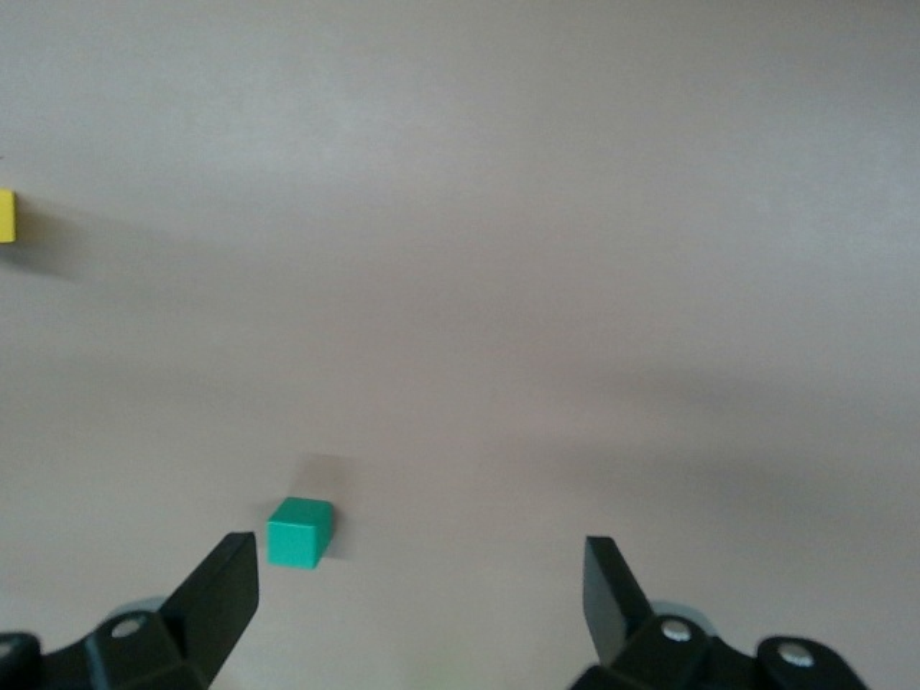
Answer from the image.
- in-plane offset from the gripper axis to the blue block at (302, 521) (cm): left by 14.3 / down by 15.2
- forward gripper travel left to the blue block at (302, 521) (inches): 14.3
